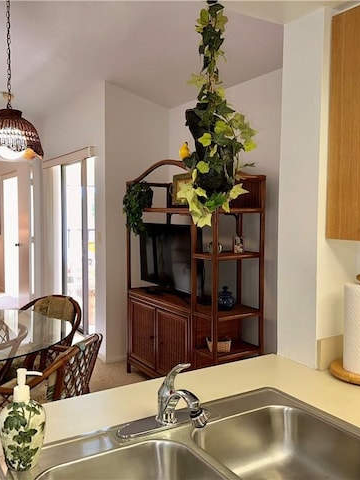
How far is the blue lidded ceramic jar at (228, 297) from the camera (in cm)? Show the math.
Endpoints: (226, 285), (226, 310)
Physical size ≈ 17.9 cm
Apparent size = 310 - 285 = 25 px
Focal length ≈ 470 px
Depth = focal length × physical size / apparent size = 470 × 17.9 / 25 = 336.5 cm
